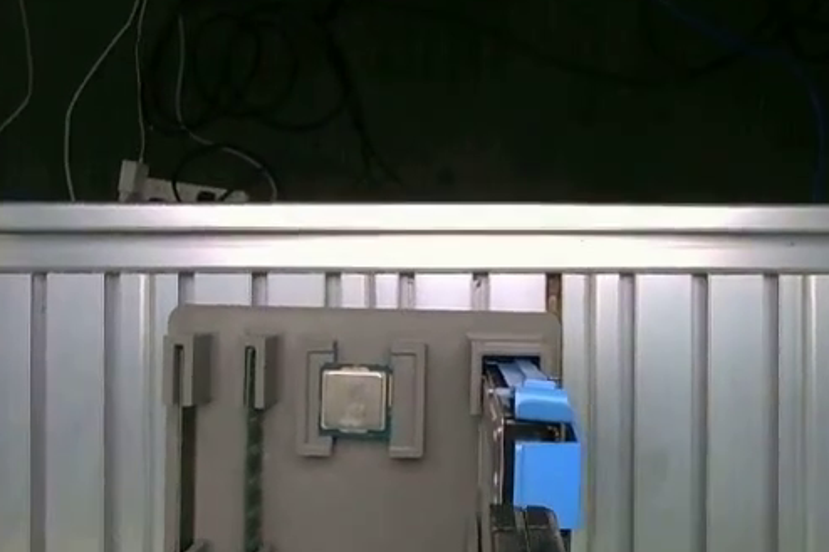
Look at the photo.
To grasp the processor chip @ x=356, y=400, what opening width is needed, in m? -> Somewhere near 0.033 m.
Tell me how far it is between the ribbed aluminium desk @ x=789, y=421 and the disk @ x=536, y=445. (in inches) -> About 8.8 in apart.
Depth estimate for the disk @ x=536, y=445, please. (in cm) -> I'd estimate 20.1 cm.
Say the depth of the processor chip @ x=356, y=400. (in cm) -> That's 33.8 cm.
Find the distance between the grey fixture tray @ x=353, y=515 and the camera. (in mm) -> Approximately 350 mm.
